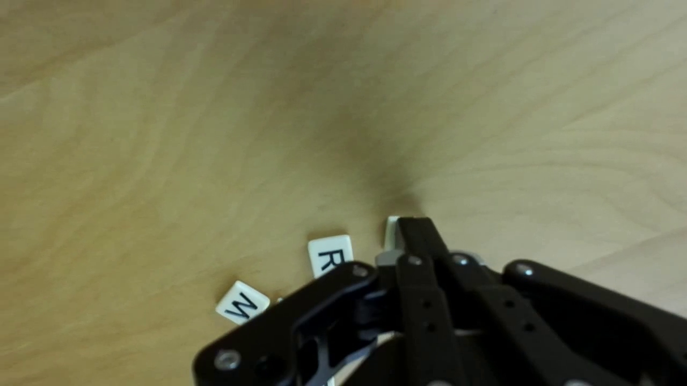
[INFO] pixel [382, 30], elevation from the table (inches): 0.0
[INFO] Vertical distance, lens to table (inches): 6.0
